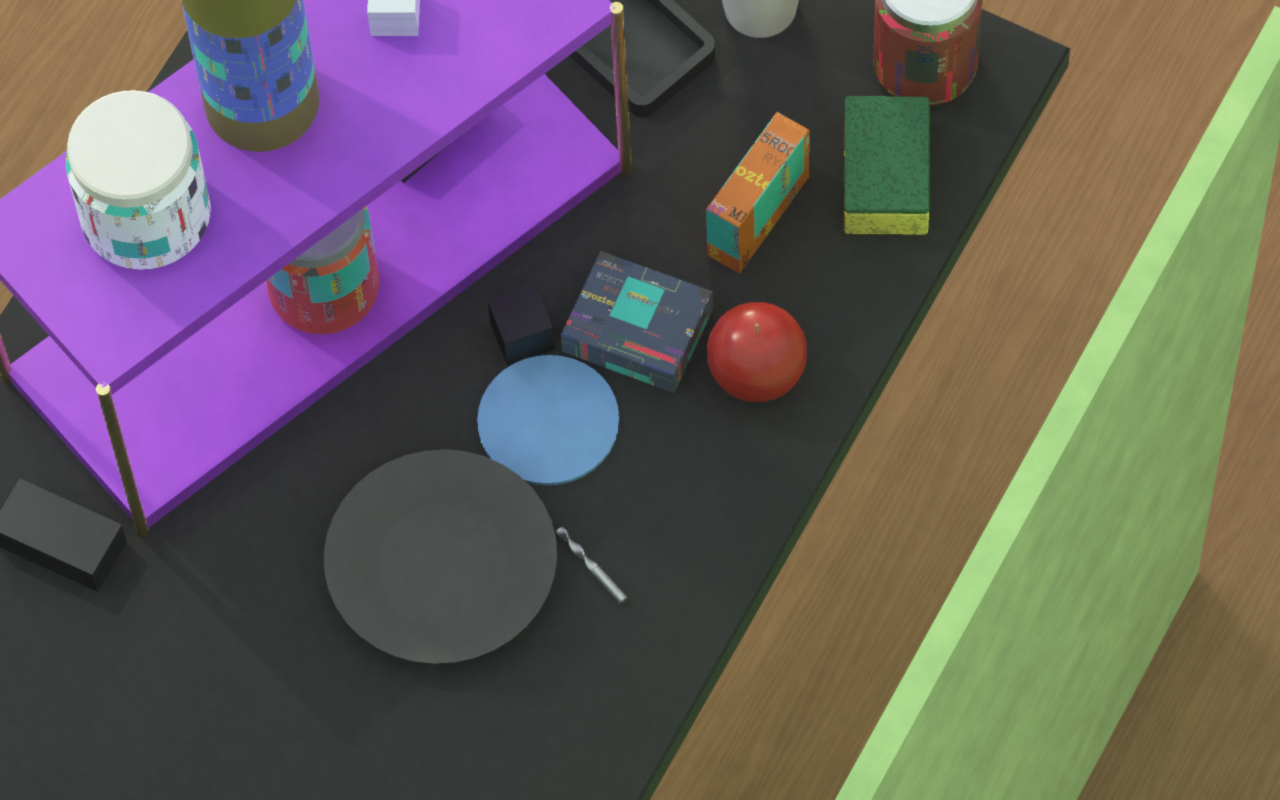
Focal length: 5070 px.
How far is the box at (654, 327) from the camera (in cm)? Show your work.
True size ≈ 8.8 cm
Opposite edges: (578, 299), (696, 343)
Apparent size = √((696 − 578)² + (343 − 299)²) = 126 px
Depth = focal length × true size / apparent size = 5070 × 8.8 / 126 = 354.1 cm
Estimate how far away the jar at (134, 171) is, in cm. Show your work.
True size ≈ 11.9 cm
Opposite edges: (117, 92), (156, 267)
Apparent size = √((156 − 117)² + (267 − 92)²) = 179 px
Depth = focal length × true size / apparent size = 5070 × 11.9 / 179 = 337.1 cm
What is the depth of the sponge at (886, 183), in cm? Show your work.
True size ≈ 9.7 cm
Opposite edges: (886, 96), (886, 233)
Apparent size = 233 − 96 = 137 px
Depth = focal length × true size / apparent size = 5070 × 9.7 / 137 = 359.0 cm
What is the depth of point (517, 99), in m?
3.57
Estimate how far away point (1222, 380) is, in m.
3.87
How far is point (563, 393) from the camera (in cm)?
347.9
